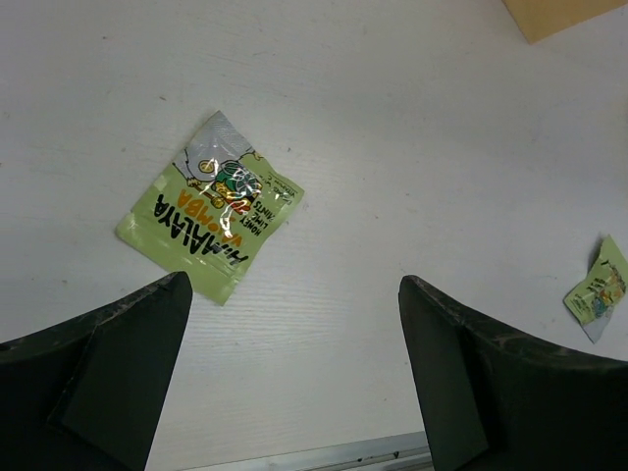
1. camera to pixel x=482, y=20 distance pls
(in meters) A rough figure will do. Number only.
0.36
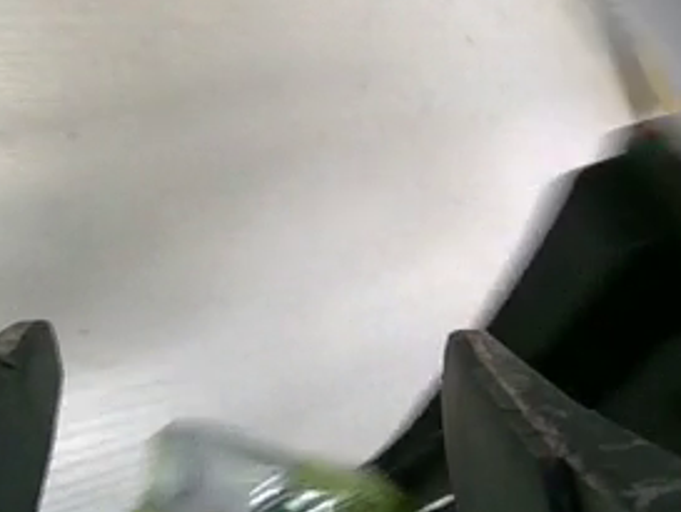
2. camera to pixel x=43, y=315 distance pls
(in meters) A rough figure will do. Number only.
0.33
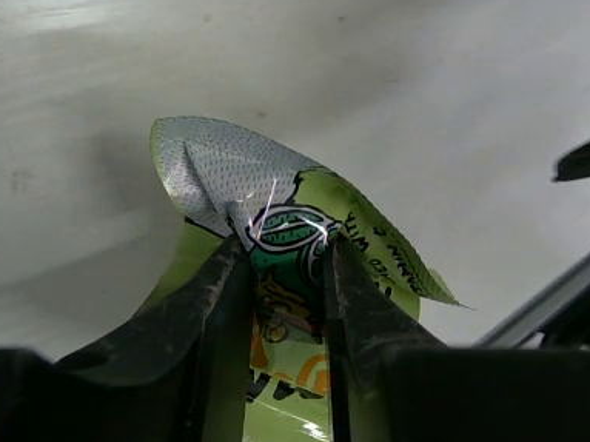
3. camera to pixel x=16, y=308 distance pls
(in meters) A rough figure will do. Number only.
0.15
